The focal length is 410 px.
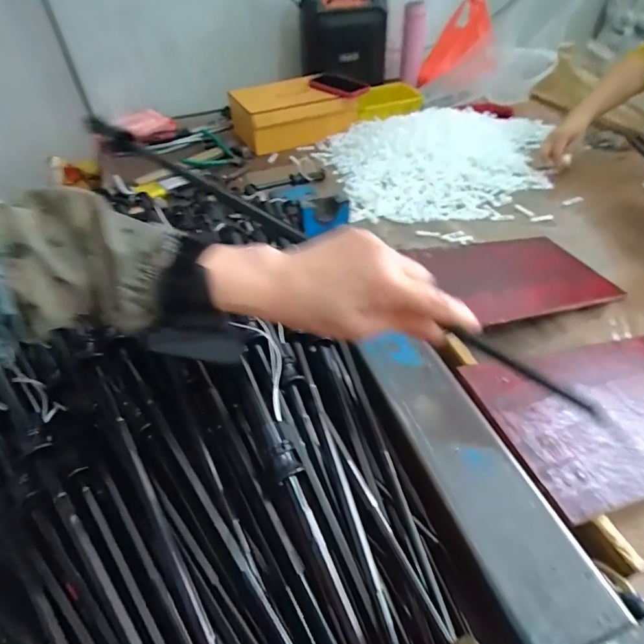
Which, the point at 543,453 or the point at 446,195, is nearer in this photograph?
the point at 543,453

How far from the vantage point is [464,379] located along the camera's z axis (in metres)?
0.429

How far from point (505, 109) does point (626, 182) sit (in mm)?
332

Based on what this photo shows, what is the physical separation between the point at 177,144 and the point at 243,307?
94.2cm

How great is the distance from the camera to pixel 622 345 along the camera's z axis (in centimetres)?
50.8

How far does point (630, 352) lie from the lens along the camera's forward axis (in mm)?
500

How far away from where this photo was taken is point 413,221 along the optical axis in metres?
0.764

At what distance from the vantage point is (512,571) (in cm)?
30.1

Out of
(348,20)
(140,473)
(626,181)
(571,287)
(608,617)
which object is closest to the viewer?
(608,617)

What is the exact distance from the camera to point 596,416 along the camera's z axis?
0.418 m

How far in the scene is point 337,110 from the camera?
3.234ft

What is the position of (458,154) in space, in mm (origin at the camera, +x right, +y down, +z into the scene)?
(294, -361, 881)

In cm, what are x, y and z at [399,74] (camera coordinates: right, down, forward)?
(23.5, -75.0, 124.0)

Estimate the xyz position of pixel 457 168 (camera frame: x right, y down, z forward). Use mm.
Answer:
(287, -327, 869)

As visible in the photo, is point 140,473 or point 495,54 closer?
point 140,473

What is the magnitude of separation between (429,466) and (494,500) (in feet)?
0.182

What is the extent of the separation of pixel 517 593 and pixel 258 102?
1.088 metres

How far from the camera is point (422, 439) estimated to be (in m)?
0.372

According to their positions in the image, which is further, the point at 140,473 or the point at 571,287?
the point at 571,287

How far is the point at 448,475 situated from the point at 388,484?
52mm

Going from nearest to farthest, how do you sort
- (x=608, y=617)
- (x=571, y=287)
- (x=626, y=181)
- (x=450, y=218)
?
(x=608, y=617) → (x=571, y=287) → (x=450, y=218) → (x=626, y=181)

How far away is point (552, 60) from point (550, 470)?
0.938 m

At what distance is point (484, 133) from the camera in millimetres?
933
